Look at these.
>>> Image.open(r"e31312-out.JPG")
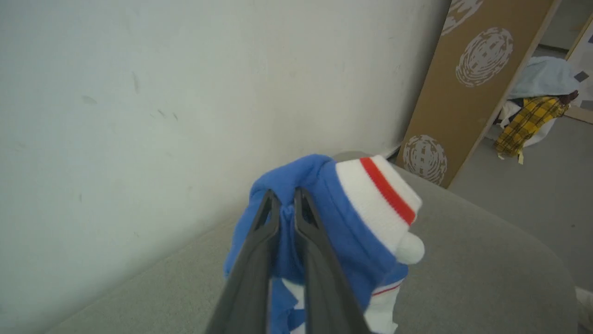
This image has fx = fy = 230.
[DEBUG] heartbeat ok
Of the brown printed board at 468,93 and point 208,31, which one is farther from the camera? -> Measured from the camera, the farther of point 208,31 and the brown printed board at 468,93 is the brown printed board at 468,93.
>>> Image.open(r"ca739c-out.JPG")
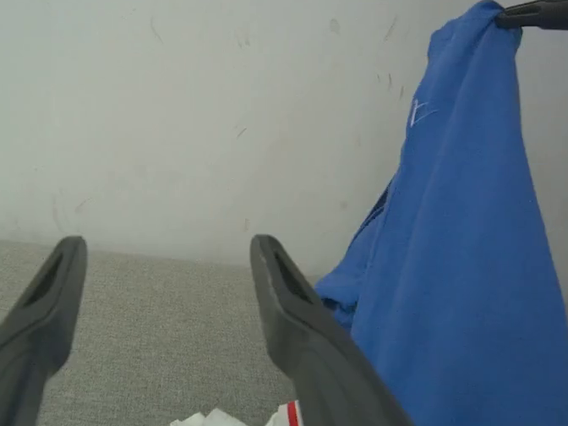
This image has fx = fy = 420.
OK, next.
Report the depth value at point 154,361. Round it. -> In this image, the depth of point 154,361 is roughly 11 in.
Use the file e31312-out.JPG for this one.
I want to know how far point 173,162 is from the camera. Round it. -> The estimated depth of point 173,162 from the camera is 17 in.
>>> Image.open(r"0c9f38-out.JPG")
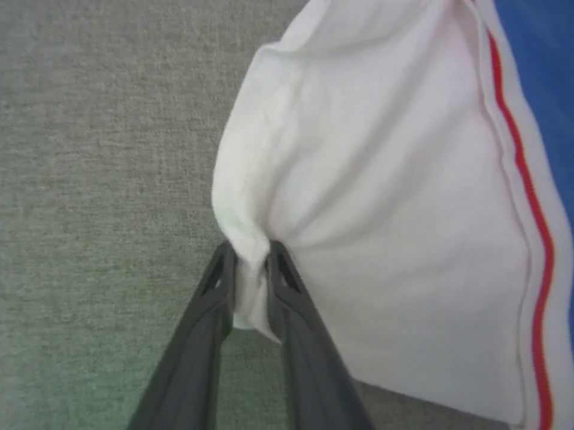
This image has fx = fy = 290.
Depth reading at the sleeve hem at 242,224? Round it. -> From the lens, the sleeve hem at 242,224 is about 4 in away.
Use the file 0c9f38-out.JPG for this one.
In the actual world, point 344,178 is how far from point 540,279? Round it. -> Point 540,279 lies at a distance from point 344,178 of about 3 in.
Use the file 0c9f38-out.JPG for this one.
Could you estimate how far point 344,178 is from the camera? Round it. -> Relative to the camera, point 344,178 sits at a depth of 4 in.
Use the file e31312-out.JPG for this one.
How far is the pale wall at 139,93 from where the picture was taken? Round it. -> The depth at the pale wall at 139,93 is 13 in.
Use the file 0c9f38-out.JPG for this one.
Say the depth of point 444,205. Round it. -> Seen from the camera, point 444,205 lies at a depth of 4 in.
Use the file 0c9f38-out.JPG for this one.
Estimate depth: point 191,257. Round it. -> In camera coordinates, point 191,257 has a depth of 4 in.
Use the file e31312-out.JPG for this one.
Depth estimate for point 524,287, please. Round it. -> In camera coordinates, point 524,287 has a depth of 13 in.
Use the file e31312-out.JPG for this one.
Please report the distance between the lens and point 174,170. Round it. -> Point 174,170 has a depth from the camera of 17 in.
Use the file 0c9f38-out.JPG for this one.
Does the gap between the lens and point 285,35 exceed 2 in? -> Yes.
